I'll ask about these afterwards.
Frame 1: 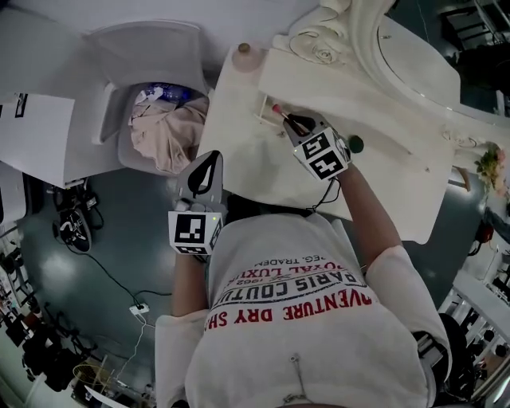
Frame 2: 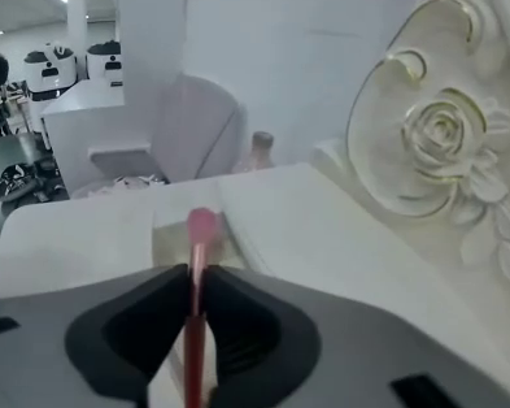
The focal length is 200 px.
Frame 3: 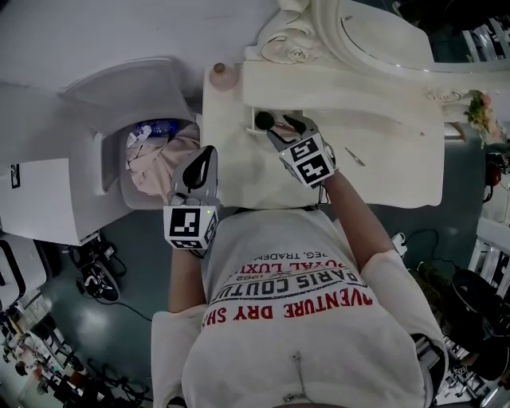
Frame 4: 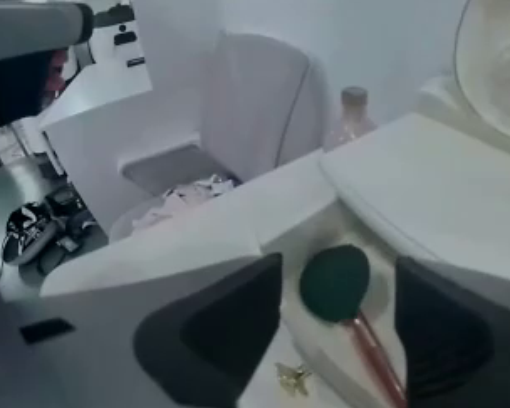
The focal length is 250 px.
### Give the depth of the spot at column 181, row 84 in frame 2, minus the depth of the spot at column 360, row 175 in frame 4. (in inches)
15.7 in

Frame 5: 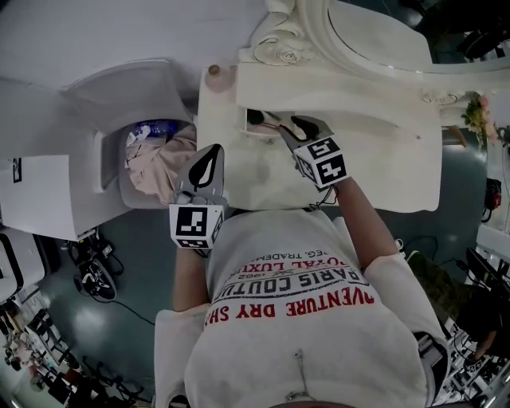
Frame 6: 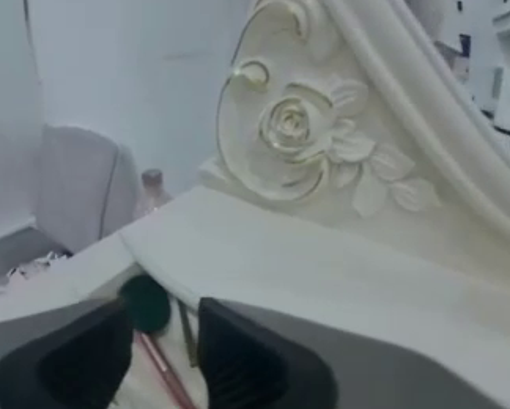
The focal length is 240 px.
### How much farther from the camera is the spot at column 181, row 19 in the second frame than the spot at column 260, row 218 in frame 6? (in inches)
9.1 in

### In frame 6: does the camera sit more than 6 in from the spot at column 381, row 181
Yes

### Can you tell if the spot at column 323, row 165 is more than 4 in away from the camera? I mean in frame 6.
Yes

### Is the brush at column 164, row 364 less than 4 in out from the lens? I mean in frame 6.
No

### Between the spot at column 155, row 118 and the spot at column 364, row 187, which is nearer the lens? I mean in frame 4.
The spot at column 364, row 187

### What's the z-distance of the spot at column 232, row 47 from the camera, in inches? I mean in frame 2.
13.8 in

